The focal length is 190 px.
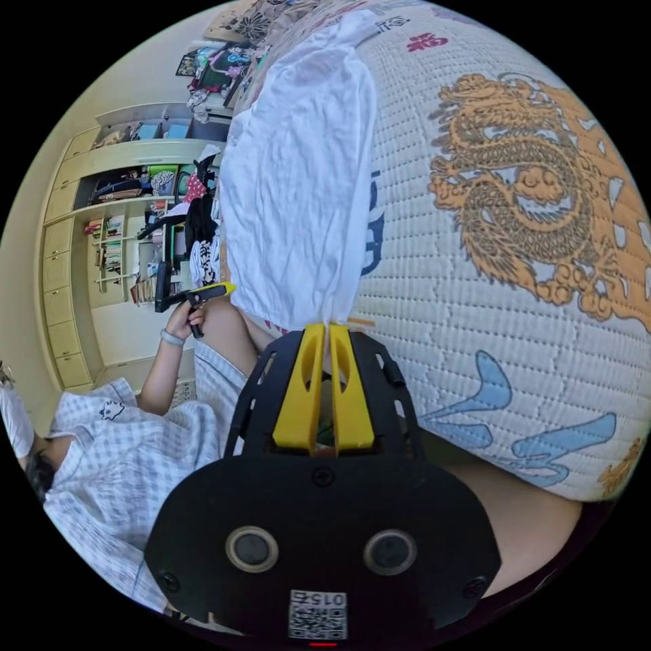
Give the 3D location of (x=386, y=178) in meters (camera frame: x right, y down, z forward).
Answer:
(0.040, -0.104, 0.102)

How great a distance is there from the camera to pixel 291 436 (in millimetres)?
61

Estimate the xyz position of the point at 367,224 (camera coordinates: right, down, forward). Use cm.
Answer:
(2.9, -7.6, 12.2)

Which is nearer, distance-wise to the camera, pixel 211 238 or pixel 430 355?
pixel 430 355

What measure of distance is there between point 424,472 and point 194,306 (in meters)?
0.526

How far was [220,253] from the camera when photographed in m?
0.561

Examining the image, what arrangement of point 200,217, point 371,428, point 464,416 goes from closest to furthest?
point 371,428 < point 464,416 < point 200,217

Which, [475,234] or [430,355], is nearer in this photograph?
[475,234]

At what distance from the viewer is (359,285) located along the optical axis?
14.0 cm

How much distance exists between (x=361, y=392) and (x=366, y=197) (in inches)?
5.01

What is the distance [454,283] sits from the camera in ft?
0.286

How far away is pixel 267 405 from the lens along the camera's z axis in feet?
0.233

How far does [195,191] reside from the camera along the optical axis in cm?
85.9

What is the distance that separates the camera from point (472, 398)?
87mm

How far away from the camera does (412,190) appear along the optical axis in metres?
0.092

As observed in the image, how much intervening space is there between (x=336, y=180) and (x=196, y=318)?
464 millimetres

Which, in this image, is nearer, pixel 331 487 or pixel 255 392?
pixel 331 487

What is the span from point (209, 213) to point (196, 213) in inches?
1.97

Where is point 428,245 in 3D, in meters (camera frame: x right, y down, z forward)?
(0.058, -0.049, 0.094)

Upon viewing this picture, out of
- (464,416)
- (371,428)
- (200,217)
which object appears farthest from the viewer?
(200,217)

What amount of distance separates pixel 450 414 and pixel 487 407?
0.026 meters

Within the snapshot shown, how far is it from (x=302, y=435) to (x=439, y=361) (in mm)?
87

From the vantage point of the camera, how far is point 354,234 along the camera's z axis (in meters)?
0.128
